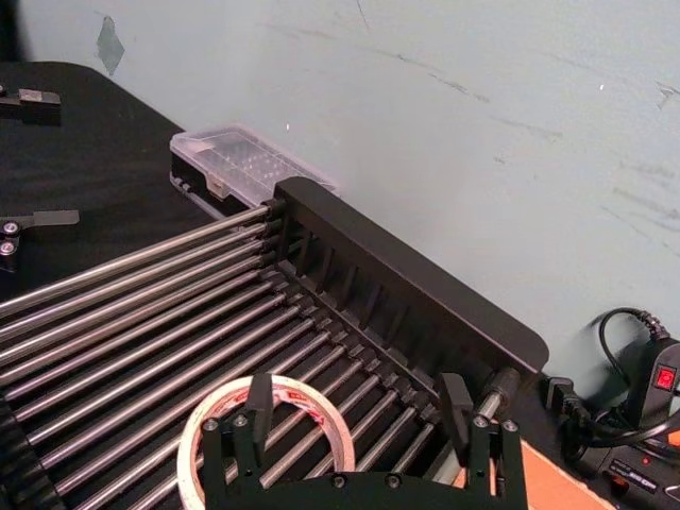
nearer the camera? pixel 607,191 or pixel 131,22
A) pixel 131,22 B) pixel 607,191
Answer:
B
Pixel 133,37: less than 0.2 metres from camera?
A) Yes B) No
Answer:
B
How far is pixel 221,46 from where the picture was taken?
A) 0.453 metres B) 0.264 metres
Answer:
A
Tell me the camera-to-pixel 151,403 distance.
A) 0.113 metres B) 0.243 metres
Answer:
B
